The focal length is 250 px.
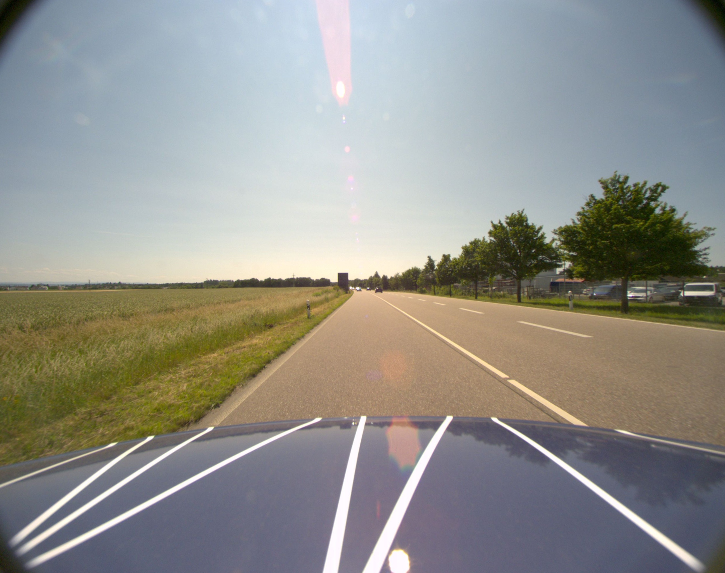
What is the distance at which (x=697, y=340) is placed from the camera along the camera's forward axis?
664cm

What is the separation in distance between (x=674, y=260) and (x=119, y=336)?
26.6 metres

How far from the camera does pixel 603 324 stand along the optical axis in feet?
30.7

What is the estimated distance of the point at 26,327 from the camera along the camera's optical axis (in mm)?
8767

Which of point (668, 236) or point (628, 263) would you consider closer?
point (668, 236)

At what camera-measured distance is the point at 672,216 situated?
41.1ft

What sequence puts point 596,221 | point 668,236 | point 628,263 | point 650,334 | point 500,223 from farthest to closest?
point 500,223 → point 596,221 → point 628,263 → point 668,236 → point 650,334

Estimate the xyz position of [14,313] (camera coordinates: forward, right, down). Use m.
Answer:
(15.52, -21.27, 1.49)

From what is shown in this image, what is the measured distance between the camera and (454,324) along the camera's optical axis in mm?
10524

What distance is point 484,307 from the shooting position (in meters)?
17.2

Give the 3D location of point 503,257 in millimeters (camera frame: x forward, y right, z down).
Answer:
(23912, 13103, -2989)

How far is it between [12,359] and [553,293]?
51.4 m

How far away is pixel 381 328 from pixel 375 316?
12.9 ft

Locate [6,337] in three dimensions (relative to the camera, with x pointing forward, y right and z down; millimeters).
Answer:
(7925, -11130, 1486)

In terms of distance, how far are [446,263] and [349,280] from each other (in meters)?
29.3

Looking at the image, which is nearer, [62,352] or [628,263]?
[62,352]

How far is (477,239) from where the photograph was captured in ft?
114

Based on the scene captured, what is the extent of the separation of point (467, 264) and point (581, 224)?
18.2 metres

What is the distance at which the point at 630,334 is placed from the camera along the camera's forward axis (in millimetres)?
7541

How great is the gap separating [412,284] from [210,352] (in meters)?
69.9

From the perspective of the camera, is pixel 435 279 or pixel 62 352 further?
pixel 435 279

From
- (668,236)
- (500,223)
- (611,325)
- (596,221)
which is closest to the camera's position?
(611,325)

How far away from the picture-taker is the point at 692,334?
7.25 metres
